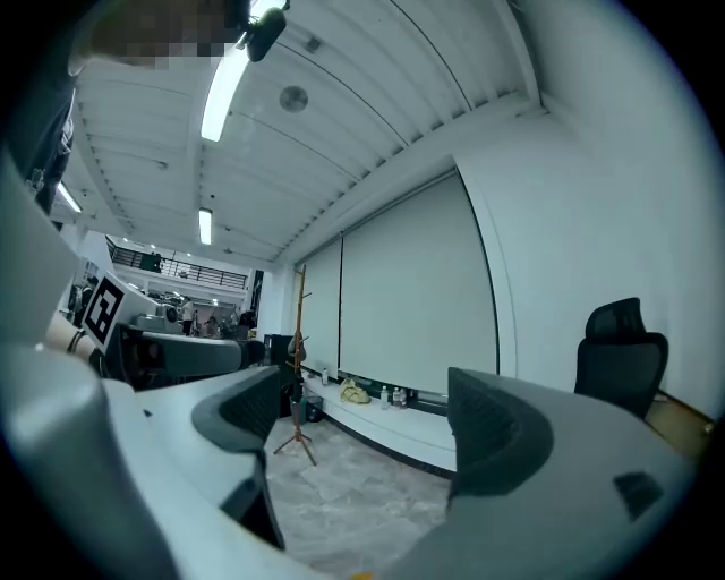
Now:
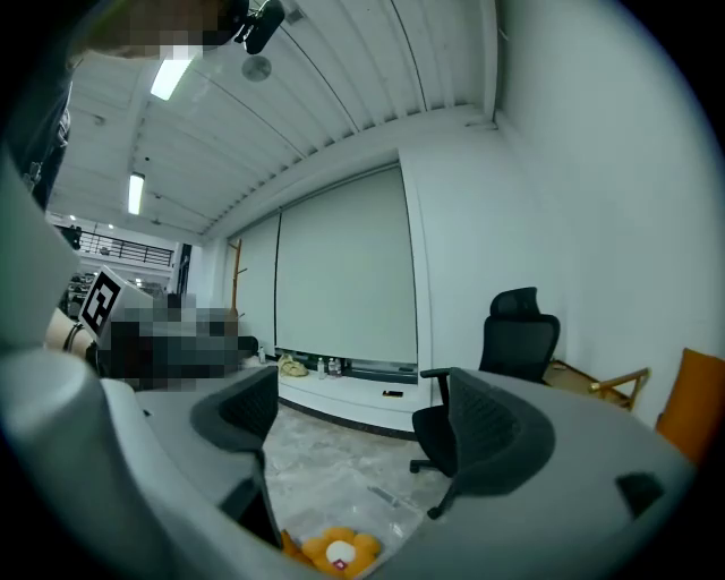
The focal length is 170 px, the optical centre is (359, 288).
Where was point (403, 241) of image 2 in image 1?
[475, 255]
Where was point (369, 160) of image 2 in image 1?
[425, 172]
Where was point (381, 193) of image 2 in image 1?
[443, 205]
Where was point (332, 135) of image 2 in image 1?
[382, 154]
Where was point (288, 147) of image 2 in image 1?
[341, 173]
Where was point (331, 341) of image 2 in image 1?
[396, 368]
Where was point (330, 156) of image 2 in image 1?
[384, 175]
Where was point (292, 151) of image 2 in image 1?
[346, 176]
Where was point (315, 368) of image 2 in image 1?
[378, 396]
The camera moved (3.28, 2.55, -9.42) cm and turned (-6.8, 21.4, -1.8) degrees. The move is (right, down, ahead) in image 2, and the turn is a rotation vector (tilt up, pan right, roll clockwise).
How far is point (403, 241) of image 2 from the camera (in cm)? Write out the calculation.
Match in image 1: (475, 255)
Lens distortion: too large to triangulate
Depth: about 143.2 cm
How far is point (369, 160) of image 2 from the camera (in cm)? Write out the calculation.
Match in image 1: (425, 172)
Lens distortion: too large to triangulate
Depth: about 150.7 cm
